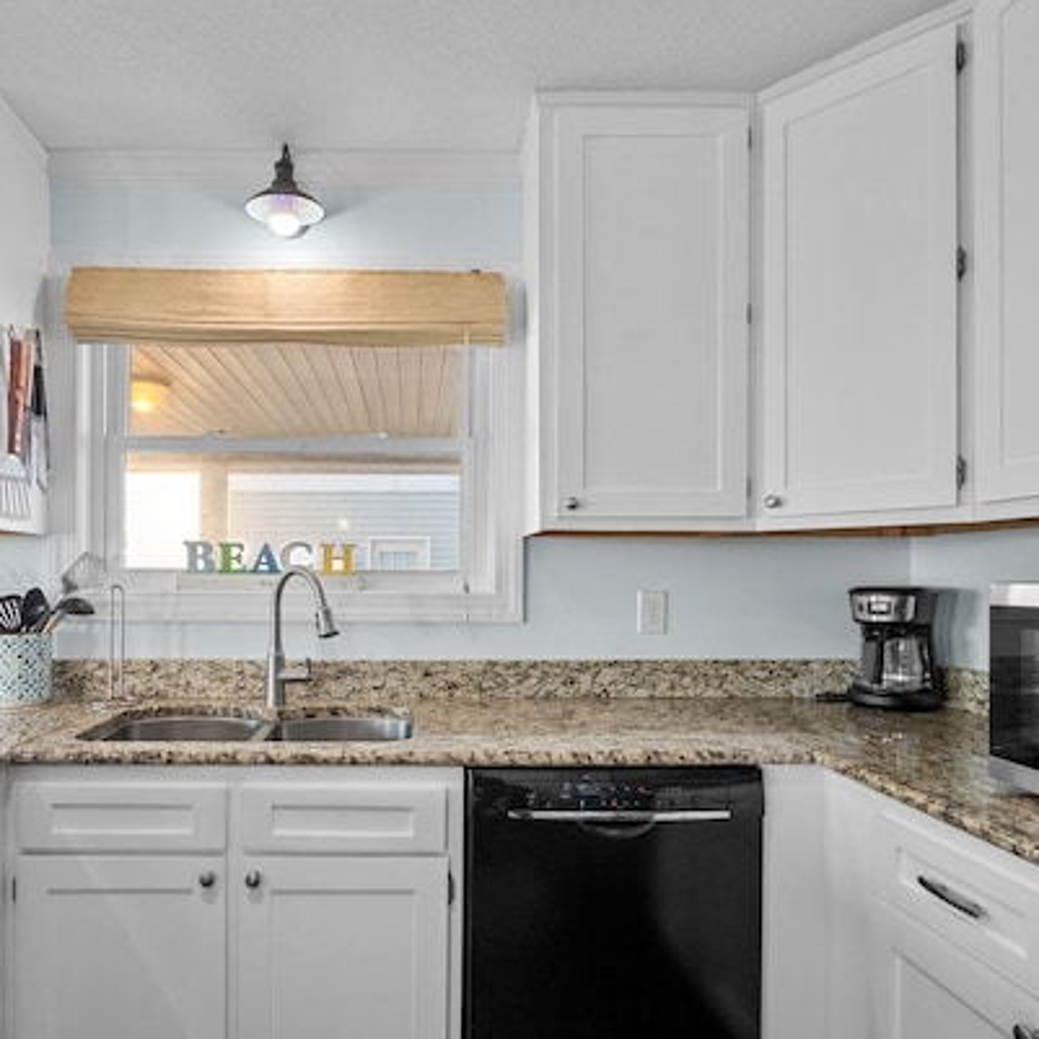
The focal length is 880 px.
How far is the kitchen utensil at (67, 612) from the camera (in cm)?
224.2
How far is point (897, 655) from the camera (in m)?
2.178
